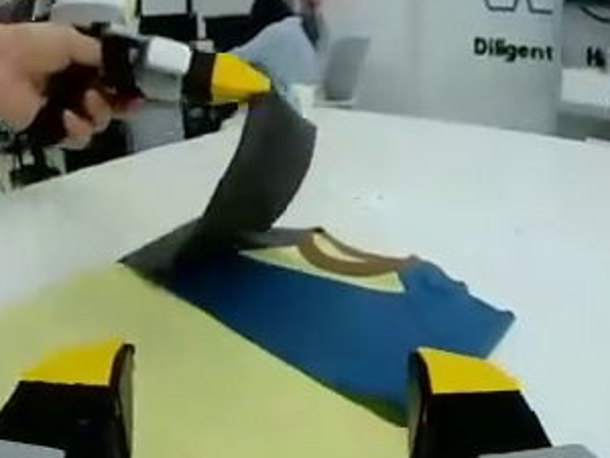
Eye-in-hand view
How far from the camera would you say the yellow template at (198, 410) is?
=> 267 mm
Find the depth of the blue garment at (350, 328).
=> 346 mm
What depth would a depth sensor at the camera report for the spot at (413, 310)?
=> 364 mm
hey which is further back, the spot at (49, 186) or the spot at (480, 306)
=> the spot at (49, 186)
From the camera's point of view, is the spot at (297, 135) more than 600 mm away?
=> no
the spot at (600, 328) or the spot at (535, 43) nearer to camera
=> the spot at (600, 328)
